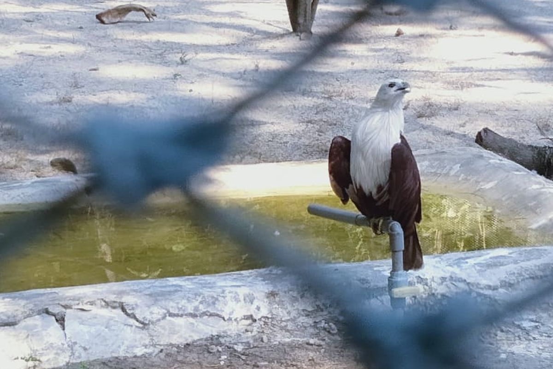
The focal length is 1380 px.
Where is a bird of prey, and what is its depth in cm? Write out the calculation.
Location: (381, 168)
Edges: (379, 86), (404, 269)
Apparent span = √((404 − 379)² + (269 − 86)²) = 185 px
Physical span ≈ 40.3 cm
Distance = focal length × physical span / apparent span = 1380 × 40.3 / 185 = 300.6 cm
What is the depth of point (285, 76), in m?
1.621
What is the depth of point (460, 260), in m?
4.398
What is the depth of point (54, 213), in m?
1.705
